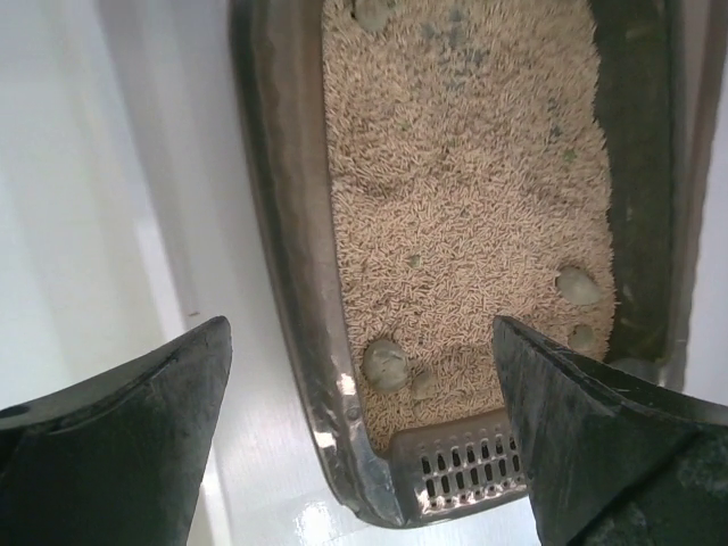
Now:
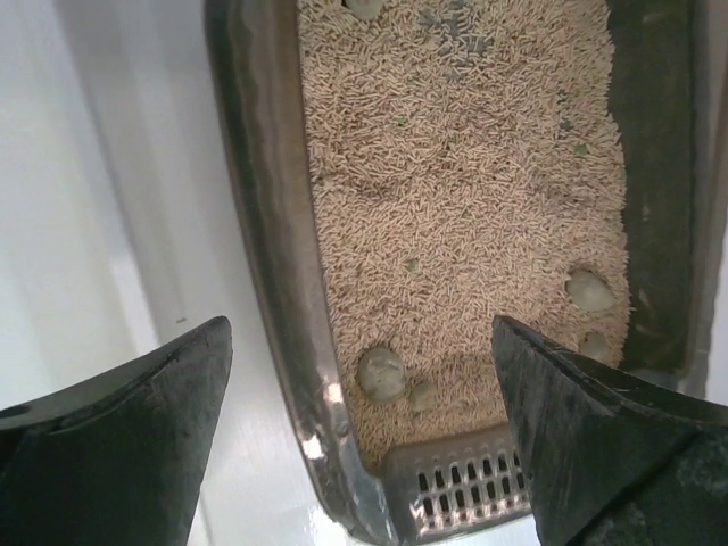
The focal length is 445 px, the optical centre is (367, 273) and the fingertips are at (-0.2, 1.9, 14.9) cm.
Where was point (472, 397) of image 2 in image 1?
[470, 386]
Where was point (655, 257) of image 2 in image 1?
[638, 255]
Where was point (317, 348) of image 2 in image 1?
[332, 336]
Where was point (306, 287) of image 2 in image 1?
[322, 278]
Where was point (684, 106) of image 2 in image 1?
[663, 116]
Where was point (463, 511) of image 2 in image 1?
[463, 492]
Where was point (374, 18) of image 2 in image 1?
[380, 30]
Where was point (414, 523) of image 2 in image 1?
[417, 504]
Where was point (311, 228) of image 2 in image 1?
[328, 223]
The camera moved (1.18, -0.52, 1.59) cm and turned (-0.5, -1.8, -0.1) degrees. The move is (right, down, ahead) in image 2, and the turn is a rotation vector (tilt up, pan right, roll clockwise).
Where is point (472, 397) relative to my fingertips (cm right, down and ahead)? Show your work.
In image 1: (470, 386)
Lens distortion: small
Corrected for the turn = (470, 386) rotated by (0.5, 1.8, 0.1) degrees = (484, 383)
Disparity in y = 383 - 397 = -14 px
Pixels from centre = 383 - 273 = 110 px
Depth = (focal length · move down - pixels from centre · move ahead) / disparity = (445 · (-0.52) - 110 · 1.59) / (-14) = (-231.4 - 174.9) / (-14) = -406.3 / (-14) = 29.0 cm
Right of the camera = (x - centre x) · depth / focal length = (472 - 367) · 29.0 / 445 = 6.8 cm
Down from the camera = (y - centre y) · depth / focal length = (397 - 273) · 29.0 / 445 = 8.1 cm
From the fingertips = (right, down, depth) - fingertips = (6.8, 8.1, 29.0) - (-0.2, 1.9, 14.9) = (7.0, 6.2, 14.1) cm
Is that point where the fingertips would close? no
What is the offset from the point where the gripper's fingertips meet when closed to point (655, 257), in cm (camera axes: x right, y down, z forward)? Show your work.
In image 1: (638, 255)
Lens distortion: small
Corrected for the turn = (638, 255) rotated by (0.5, 1.8, 0.1) degrees = (658, 251)
Disparity in y = 251 - 257 = -6 px, too small to triangulate
Depth ≈ 29.4 cm
Right of the camera ≈ 19.3 cm
Down from the camera ≈ -1.1 cm
From the fingertips = (right, down, depth) - fingertips = (19.3, -1.1, 29.4) - (-0.2, 1.9, 14.9) = (19.5, -3.0, 14.5) cm
Is that point where the fingertips would close? no
